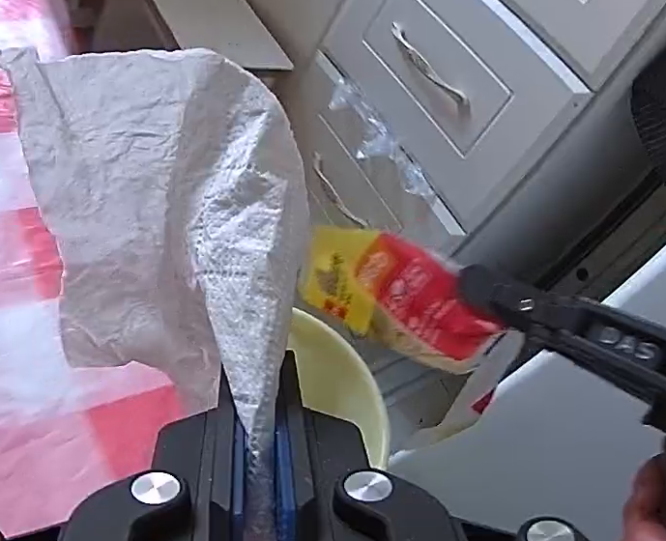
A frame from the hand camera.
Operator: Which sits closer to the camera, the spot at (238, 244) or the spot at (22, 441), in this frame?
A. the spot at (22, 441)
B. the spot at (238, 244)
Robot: B.
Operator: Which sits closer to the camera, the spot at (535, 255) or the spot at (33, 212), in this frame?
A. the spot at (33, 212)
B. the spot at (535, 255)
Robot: A.
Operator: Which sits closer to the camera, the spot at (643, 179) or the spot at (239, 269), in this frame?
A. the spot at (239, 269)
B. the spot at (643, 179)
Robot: A.
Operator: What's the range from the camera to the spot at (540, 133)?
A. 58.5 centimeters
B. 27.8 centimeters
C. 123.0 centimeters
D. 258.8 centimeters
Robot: A.
